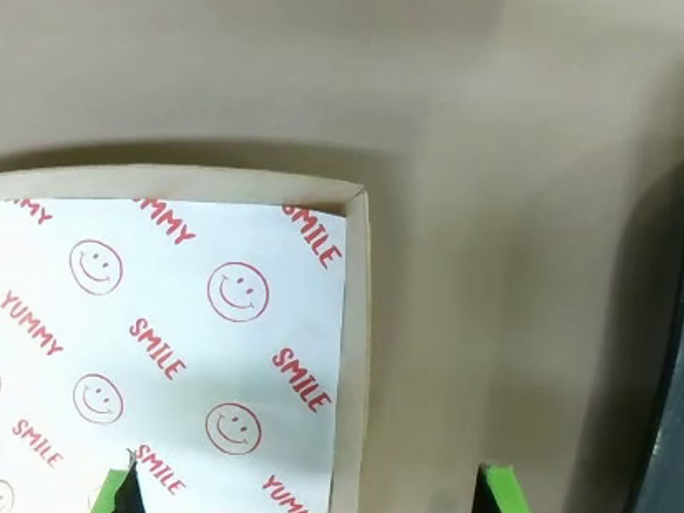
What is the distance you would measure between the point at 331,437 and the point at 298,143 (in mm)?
84

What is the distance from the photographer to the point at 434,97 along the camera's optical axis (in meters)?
0.151

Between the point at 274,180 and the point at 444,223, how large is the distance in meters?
0.046

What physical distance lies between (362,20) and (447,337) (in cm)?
8.8

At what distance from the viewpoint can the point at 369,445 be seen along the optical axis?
0.571 feet

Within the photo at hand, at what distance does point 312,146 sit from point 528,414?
9.7cm

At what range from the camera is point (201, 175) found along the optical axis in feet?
0.488

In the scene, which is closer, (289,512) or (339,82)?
(339,82)

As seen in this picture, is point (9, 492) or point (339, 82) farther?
point (9, 492)

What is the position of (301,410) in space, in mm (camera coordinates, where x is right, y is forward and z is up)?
(-12, 170, -45)

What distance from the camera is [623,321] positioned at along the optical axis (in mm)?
158

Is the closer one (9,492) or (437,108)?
(437,108)

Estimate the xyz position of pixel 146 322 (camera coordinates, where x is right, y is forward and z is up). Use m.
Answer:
(-0.057, 0.168, -0.019)

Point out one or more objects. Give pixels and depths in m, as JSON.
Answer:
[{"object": "empty lined box", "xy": [148, 404], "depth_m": 0.174}]

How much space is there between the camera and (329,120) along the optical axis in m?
0.155

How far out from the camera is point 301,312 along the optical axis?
0.163 m

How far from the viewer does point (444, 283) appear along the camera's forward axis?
0.530 feet

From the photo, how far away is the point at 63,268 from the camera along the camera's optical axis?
16.6cm
